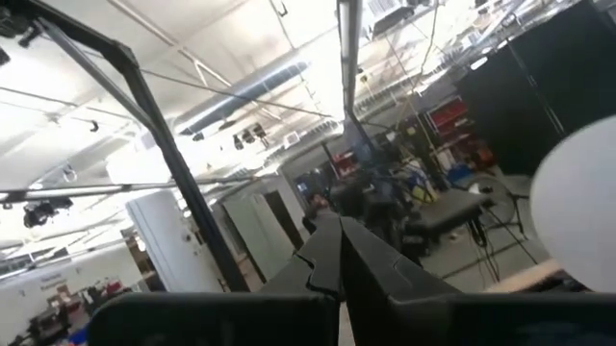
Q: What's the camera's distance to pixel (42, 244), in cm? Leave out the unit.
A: 422
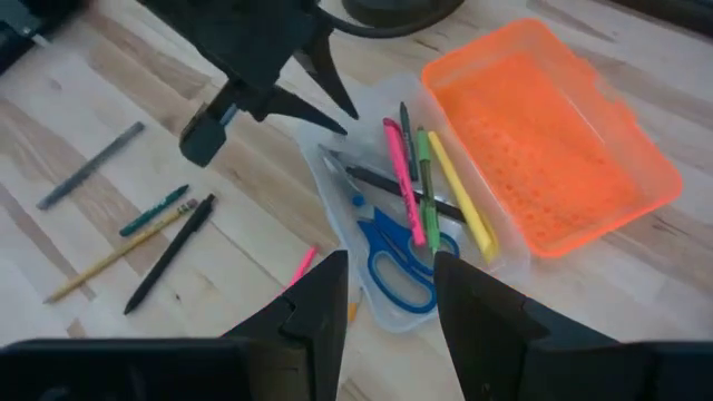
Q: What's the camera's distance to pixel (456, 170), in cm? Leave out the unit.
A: 33
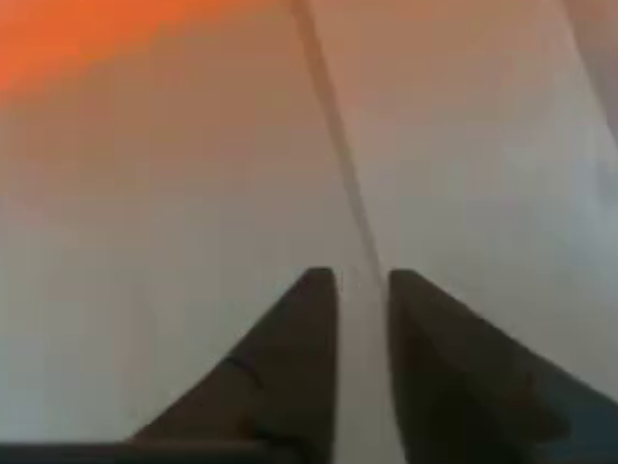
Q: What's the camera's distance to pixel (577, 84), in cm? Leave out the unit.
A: 12
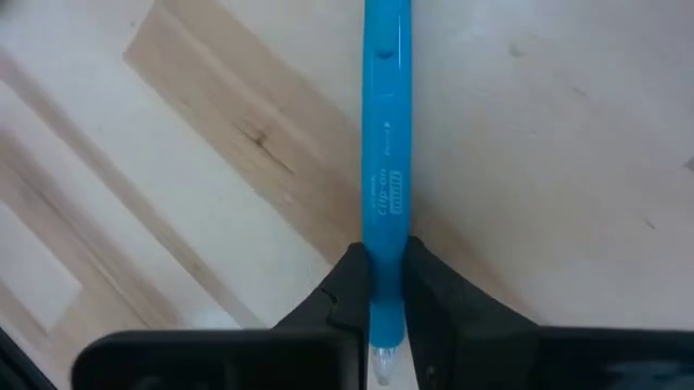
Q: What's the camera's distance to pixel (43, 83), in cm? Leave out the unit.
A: 12
